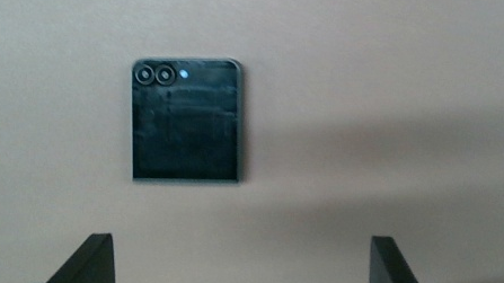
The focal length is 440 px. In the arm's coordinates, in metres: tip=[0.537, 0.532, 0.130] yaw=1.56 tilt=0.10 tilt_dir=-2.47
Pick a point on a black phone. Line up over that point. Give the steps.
Black phone: at (185, 98)
Spot straight below the gripper: (269, 169)
Error right in the picture ~ -0.053 m
Error up in the picture ~ 0.049 m
Picture right, in the arm's axes = (cos(yaw), sin(yaw)) = (cos(1.56), sin(1.56)) = (0.011, 1.000)
Picture up, in the arm's axes = (-sin(yaw), cos(yaw)) = (-1.000, 0.011)
Move = error right * picture right + error up * picture up = -0.053 * (0.011, 1.000) + 0.049 * (-1.000, 0.011) = (-0.050, -0.052) m
Target = tip + move = (0.537, 0.532) + (-0.050, -0.052) = (0.487, 0.480) m
Length of the move = sqrt((-0.050)**2 + (-0.052)**2) = 0.072 m
Lined up to begin with (within 0.02 m)? 0.072 >= 0.02, so no
